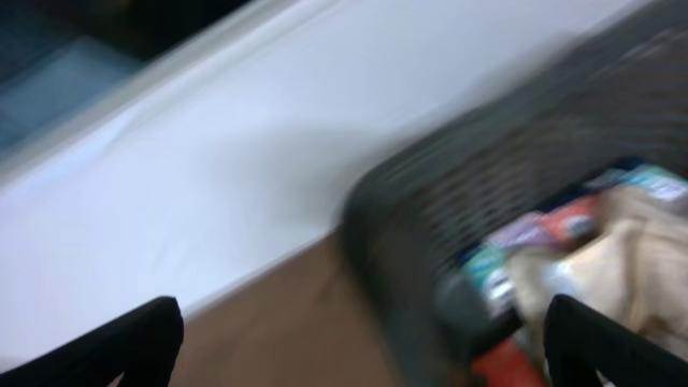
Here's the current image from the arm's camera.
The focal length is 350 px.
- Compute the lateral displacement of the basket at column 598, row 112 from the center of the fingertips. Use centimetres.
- 27.7 centimeters right to line up with the basket at column 598, row 112.
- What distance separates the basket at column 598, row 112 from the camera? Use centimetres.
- It's 38.1 centimeters away.
